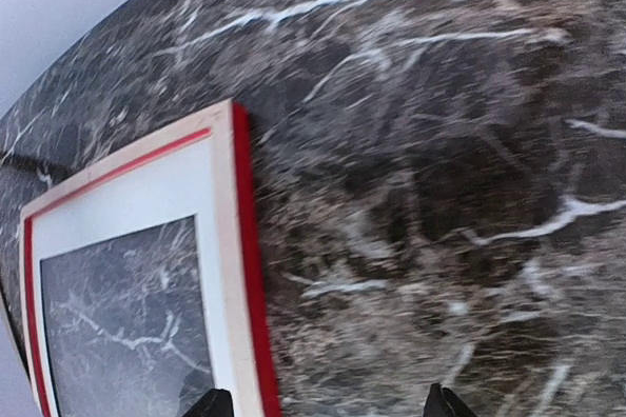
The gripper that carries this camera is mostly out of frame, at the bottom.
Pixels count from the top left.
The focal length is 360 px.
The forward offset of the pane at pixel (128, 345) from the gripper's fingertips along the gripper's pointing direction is 4.9 inches.
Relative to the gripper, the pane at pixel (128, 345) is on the left.
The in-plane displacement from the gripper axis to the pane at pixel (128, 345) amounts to 6.5 inches to the left and 4.4 inches down.
